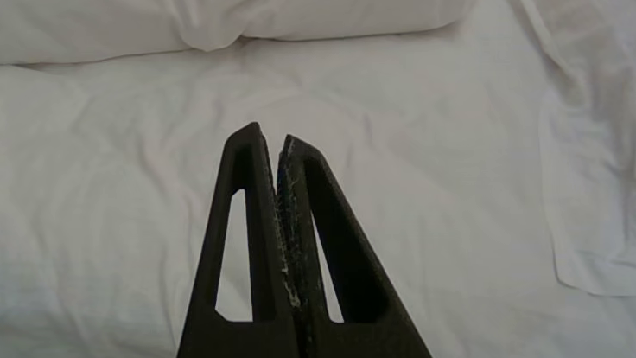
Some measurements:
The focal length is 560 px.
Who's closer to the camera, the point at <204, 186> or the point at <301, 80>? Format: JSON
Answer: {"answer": "point at <204, 186>"}
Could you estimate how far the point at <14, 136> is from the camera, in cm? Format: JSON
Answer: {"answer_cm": 48.6}
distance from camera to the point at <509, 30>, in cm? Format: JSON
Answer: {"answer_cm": 69.5}
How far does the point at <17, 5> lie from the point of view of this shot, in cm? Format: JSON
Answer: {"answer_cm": 54.5}
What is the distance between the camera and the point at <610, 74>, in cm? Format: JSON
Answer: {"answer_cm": 56.0}
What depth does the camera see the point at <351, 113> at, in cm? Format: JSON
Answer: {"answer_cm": 55.8}
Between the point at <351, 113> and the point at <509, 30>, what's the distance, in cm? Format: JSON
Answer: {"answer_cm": 25.9}
